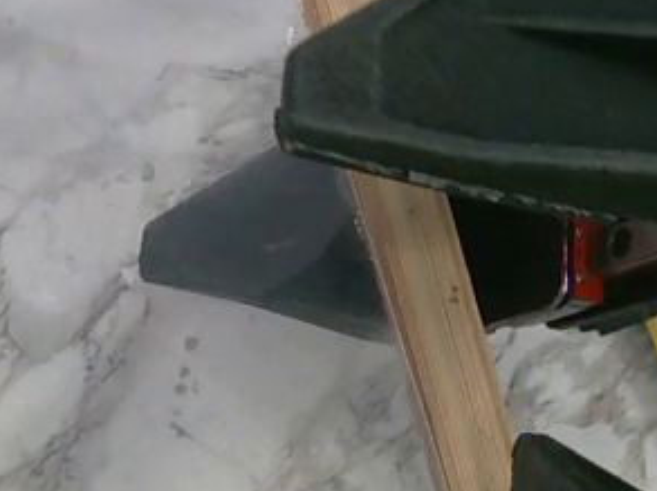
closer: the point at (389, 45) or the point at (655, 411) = The point at (389, 45)
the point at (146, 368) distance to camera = 34.9 centimeters
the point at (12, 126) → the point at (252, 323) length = 12.5 centimeters
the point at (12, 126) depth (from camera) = 35.0 centimeters
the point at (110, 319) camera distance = 34.8 centimeters
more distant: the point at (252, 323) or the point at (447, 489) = The point at (252, 323)
